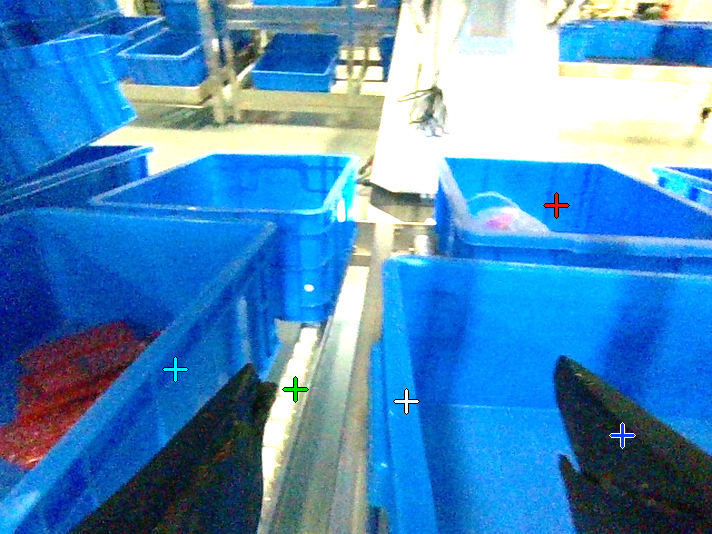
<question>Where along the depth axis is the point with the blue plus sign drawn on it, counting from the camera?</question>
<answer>Close to 7.6 centimeters.</answer>
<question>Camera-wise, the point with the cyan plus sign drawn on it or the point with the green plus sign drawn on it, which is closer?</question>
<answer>The point with the cyan plus sign drawn on it sits closer.</answer>
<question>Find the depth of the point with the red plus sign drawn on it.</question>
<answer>Maybe 91.2 centimeters.</answer>
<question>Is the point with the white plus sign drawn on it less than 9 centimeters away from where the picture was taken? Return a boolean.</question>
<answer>false</answer>
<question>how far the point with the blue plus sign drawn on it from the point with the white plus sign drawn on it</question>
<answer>~15.3 centimeters</answer>
